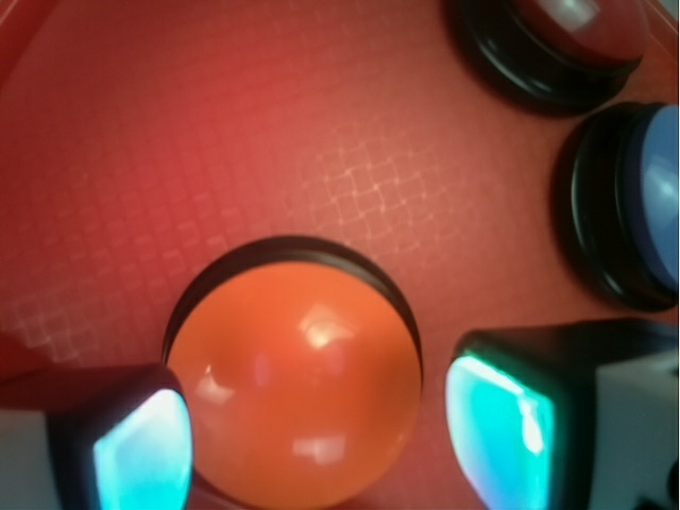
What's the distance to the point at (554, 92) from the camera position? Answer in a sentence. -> In this image, the depth of the point at (554, 92) is roughly 12.7 centimetres.
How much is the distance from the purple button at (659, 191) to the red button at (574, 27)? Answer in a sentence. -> The distance of the purple button at (659, 191) from the red button at (574, 27) is about 6.3 centimetres.
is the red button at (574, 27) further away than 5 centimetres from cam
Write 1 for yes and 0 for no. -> 1
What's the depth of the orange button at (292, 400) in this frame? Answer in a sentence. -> From the lens, the orange button at (292, 400) is about 9.1 centimetres away.
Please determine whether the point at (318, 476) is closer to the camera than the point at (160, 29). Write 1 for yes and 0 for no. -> 1
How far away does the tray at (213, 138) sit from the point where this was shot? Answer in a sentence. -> From where the picture was taken, the tray at (213, 138) is about 12.5 centimetres away.
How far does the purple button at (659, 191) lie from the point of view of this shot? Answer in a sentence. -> The purple button at (659, 191) appears at a camera distance of 10.6 centimetres.
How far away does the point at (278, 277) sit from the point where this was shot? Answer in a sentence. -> The range from the camera to the point at (278, 277) is 9.3 centimetres.
